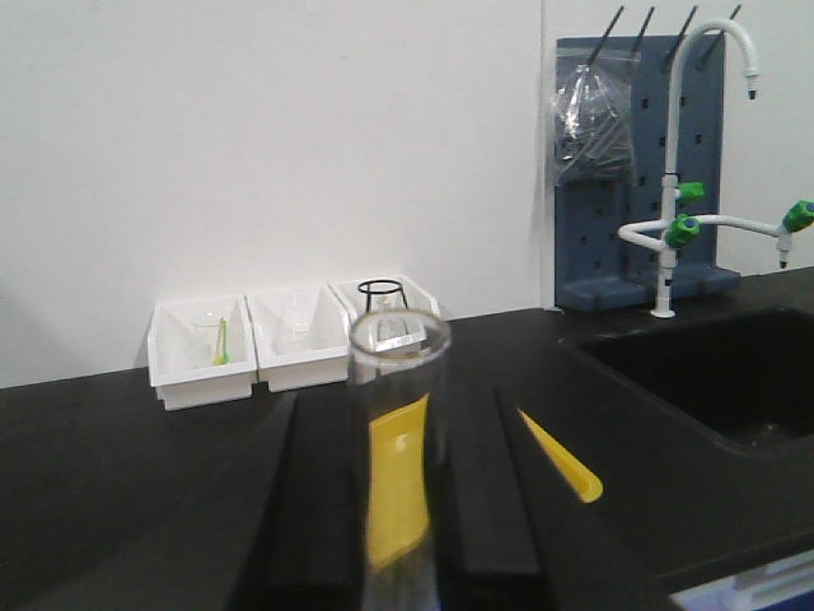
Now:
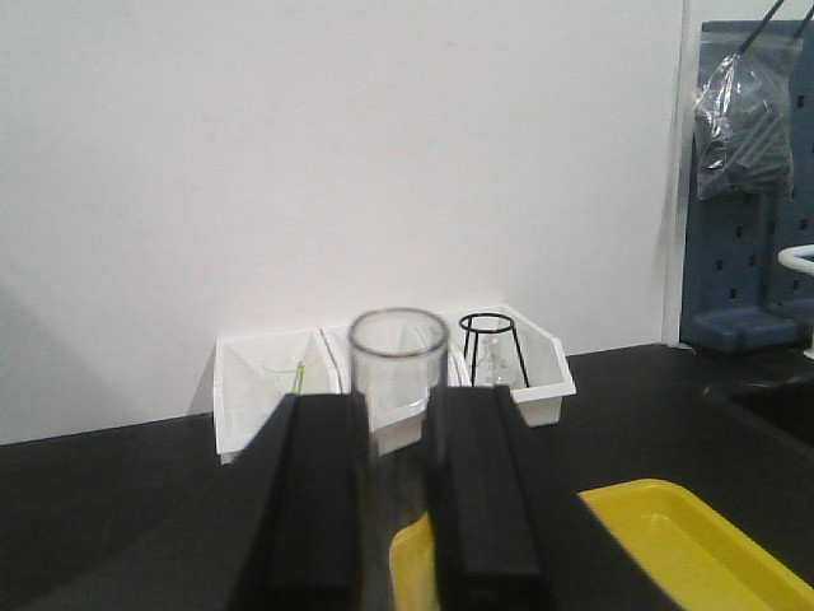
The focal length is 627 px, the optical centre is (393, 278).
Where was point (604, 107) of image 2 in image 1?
[479, 110]
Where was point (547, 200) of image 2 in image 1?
[435, 187]
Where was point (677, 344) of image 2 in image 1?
[552, 307]
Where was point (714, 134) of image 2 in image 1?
[566, 131]
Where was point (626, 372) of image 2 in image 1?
[502, 329]
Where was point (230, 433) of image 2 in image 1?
[160, 371]
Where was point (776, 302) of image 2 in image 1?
[635, 272]
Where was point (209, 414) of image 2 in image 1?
[149, 367]
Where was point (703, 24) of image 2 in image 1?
[558, 41]
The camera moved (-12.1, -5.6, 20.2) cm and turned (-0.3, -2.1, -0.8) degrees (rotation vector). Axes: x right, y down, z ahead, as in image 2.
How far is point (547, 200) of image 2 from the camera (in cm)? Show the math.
In image 1: (435, 187)
Lens distortion: small
Without the rotation = (435, 187) rotated by (0.3, 2.1, 0.8) degrees = (459, 184)
Shift in x = 459 − 547 = -88 px
Pixels from centre = 459 − 393 = 66 px
Depth = (focal length × move right − pixels from centre × move ahead) ÷ shift = (627 × (-12.1) − 66 × 20.2) ÷ (-88) = (-7586.7 − 1333.2) ÷ (-88) = -8919.9 ÷ (-88) = 101.4 cm
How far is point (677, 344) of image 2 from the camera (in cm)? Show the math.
In image 1: (552, 307)
Lens distortion: small
Without the rotation = (552, 307) rotated by (0.3, 2.1, 0.8) degrees = (576, 306)
Shift in x = 576 − 677 = -101 px
Pixels from centre = 576 − 393 = 183 px
Depth = (focal length × move right − pixels from centre × move ahead) ÷ shift = (627 × (-12.1) − 183 × 20.2) ÷ (-101) = (-7586.7 − 3696.6) ÷ (-101) = -11283.3 ÷ (-101) = 111.7 cm
